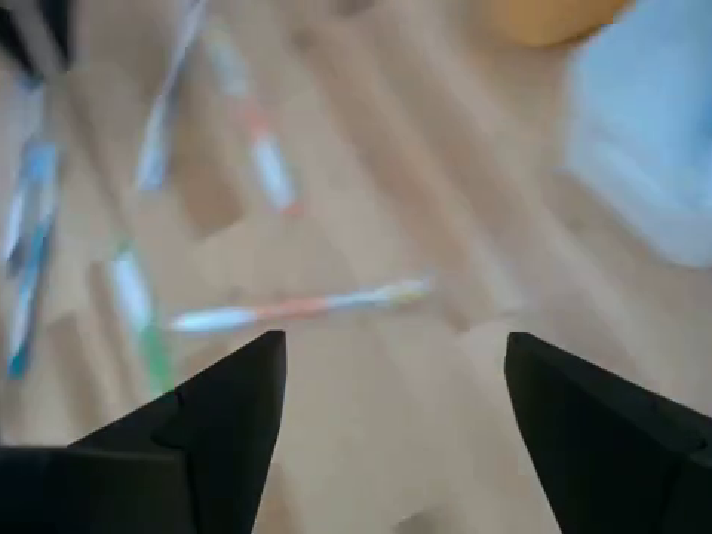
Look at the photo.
<question>Please verify whether the lens is less than 50 cm from point <395, 206>. Yes or no?</question>
<answer>Yes.</answer>
<question>Please verify whether the lens is less than 20 cm from the orange-white toothbrush at <300, 309>. Yes or no?</question>
<answer>No.</answer>
<question>Please verify whether the lens is less than 18 cm from point <429, 478>. Yes or no?</question>
<answer>No.</answer>
